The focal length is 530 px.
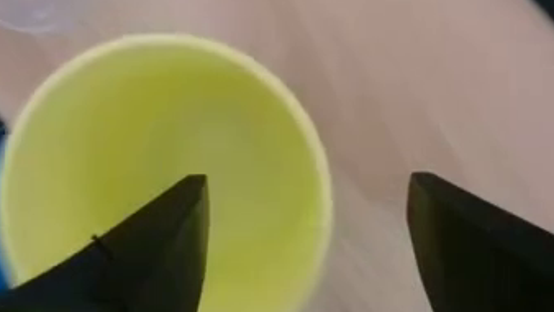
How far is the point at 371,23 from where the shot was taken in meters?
0.217

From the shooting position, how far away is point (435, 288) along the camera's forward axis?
0.314 ft

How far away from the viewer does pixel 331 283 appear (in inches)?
8.89

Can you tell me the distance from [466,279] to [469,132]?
0.481 ft

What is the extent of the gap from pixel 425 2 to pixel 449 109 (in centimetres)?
4.5

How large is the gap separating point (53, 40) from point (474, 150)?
18.1cm

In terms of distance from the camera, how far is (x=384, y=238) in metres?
0.224

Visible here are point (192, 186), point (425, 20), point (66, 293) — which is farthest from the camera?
point (425, 20)

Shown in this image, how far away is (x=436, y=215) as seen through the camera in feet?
0.304

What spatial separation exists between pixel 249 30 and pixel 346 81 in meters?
0.045

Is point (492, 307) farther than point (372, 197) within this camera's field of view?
No

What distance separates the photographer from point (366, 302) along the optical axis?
8.91 inches

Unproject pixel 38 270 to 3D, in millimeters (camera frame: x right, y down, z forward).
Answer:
(-59, 28, 132)

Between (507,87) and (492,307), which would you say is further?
(507,87)

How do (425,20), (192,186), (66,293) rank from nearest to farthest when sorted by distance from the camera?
(66,293)
(192,186)
(425,20)

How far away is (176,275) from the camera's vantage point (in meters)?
0.080

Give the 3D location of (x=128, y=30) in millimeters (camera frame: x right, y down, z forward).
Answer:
(-63, -53, 219)

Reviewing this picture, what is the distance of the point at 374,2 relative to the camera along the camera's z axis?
21.6 cm

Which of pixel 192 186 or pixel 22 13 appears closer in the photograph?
pixel 192 186

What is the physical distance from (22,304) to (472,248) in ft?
0.202

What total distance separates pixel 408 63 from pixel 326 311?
0.352 feet

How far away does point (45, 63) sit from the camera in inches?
8.60

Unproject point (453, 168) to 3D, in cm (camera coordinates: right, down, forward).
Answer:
(7.2, 0.5, 22.1)
